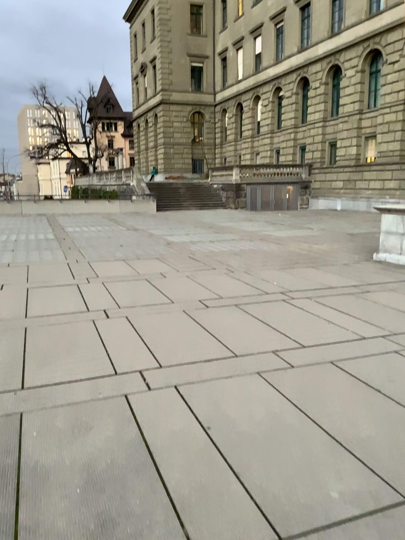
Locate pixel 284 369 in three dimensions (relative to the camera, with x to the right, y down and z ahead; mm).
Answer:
(733, 926, 3947)

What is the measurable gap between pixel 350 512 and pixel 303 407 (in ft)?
3.51

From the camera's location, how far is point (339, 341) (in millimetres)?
4668

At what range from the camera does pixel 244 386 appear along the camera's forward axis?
3.60 metres

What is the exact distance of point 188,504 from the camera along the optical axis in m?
2.25

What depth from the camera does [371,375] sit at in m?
3.81

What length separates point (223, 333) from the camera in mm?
4945

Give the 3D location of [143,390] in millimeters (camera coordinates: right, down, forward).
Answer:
(-460, 997, 3537)

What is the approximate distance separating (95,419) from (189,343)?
166 cm

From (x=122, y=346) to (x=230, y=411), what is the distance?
1.65 metres

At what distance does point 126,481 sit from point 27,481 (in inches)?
21.6

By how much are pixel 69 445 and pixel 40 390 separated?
887 mm

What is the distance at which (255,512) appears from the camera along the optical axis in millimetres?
2195

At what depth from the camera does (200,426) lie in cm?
299

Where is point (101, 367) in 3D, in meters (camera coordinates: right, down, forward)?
(-0.88, 0.91, 3.94)

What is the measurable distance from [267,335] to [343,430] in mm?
2008

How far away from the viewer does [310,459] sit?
262cm

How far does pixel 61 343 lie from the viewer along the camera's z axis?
14.9ft
